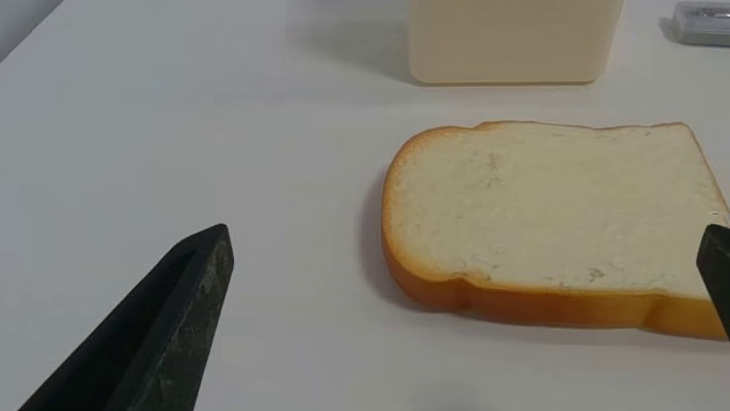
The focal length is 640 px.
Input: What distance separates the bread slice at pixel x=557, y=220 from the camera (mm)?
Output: About 234 mm.
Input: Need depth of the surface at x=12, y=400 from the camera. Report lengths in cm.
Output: About 20.9 cm.
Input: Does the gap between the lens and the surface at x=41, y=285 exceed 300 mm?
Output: No.
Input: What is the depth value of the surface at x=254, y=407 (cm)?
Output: About 20.2 cm.
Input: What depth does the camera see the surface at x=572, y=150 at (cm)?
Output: About 26.8 cm.
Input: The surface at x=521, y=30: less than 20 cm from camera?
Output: No.
